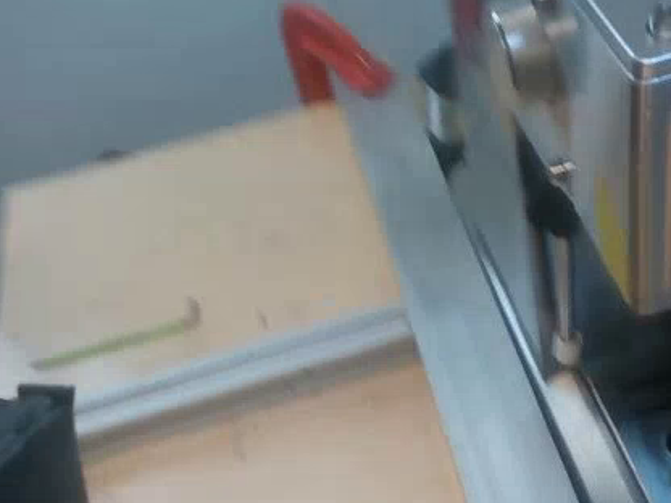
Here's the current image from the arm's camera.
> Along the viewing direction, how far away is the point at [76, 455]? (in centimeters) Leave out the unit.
12.1
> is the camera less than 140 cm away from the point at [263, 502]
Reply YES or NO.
YES
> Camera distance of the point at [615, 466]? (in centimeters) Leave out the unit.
46.7
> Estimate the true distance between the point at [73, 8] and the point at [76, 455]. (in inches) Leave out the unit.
40.7
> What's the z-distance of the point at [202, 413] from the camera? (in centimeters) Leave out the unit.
60.5
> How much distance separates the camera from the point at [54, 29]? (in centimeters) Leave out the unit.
109.4
